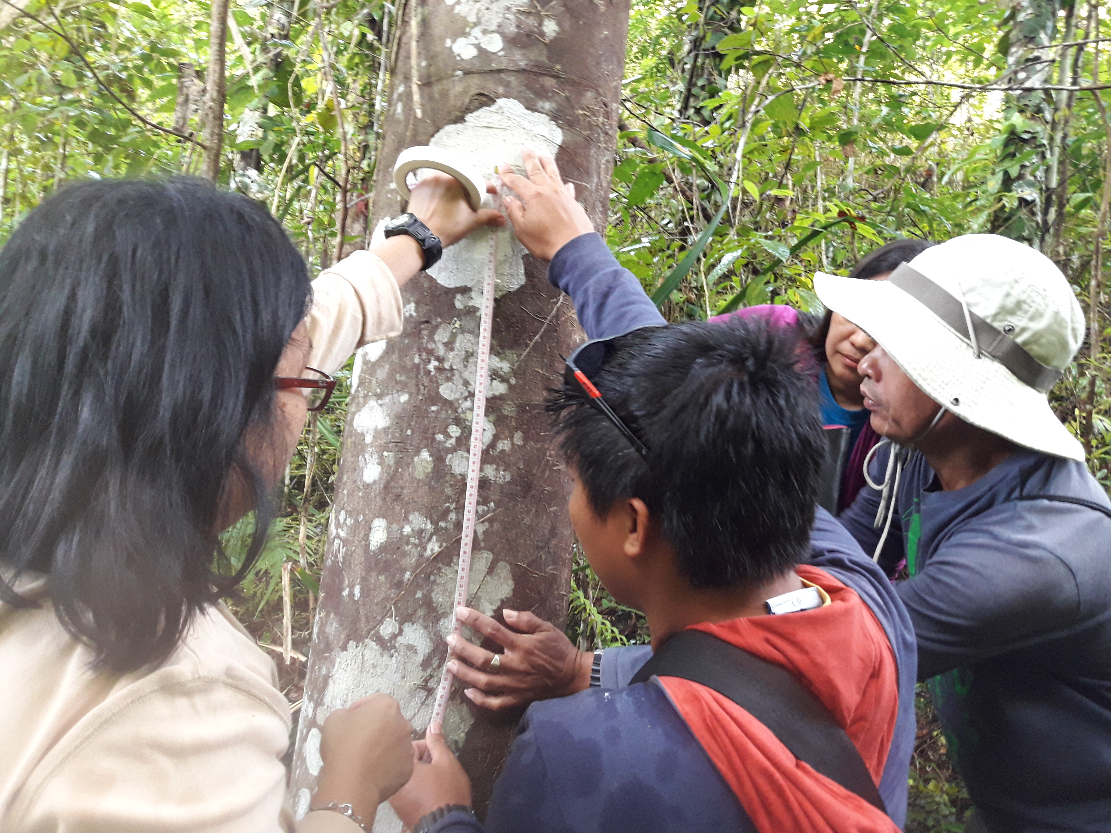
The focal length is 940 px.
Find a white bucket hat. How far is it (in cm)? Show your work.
Position in the image: (994, 343)
Endpoints: (819, 272), (1083, 452)
Apparent span = √((1083 - 819)² + (452 - 272)²) = 320 px
Physical span ≈ 34.7 cm
Distance from the camera = focal length × physical span / apparent span = 940 × 34.7 / 320 = 101.9 cm
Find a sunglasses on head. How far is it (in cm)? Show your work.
Position in the image: (589, 370)
Endpoints: (582, 344), (644, 459)
Apparent span = √((644 - 582)² + (459 - 344)²) = 131 px
Physical span ≈ 11.3 cm
Distance from the camera = focal length × physical span / apparent span = 940 × 11.3 / 131 = 81.1 cm
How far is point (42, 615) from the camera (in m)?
0.63
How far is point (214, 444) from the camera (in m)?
0.66
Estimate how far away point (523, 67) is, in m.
0.92
